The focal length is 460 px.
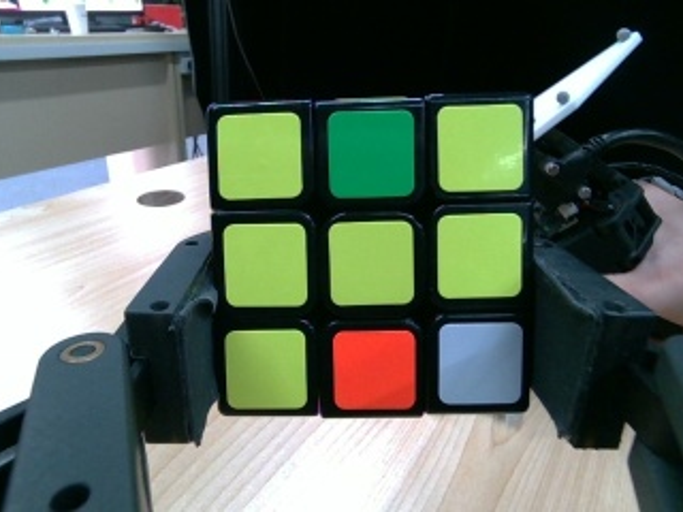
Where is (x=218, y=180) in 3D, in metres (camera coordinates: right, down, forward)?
(-0.023, -0.014, 0.086)

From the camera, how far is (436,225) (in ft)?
0.281

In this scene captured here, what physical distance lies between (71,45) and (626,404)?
5.672 feet

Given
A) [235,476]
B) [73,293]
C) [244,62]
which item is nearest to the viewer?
[235,476]

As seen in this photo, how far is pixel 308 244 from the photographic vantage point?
86mm

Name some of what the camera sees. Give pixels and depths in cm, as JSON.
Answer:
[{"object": "cube", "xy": [372, 257], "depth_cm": 8.6}]

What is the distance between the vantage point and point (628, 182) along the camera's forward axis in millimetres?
227

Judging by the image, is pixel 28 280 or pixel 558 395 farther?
pixel 28 280

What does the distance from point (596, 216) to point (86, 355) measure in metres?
0.225

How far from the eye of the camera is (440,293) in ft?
0.286

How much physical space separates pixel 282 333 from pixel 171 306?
0.074 ft

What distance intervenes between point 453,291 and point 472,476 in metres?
0.162

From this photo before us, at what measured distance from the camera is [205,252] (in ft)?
0.306

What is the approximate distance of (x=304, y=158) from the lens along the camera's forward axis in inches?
3.34

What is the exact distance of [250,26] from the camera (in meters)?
1.424

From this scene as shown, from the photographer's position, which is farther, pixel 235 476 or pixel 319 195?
pixel 235 476

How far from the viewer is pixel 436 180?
85 mm

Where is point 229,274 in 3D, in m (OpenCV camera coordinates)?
(-0.021, 0.003, 0.087)
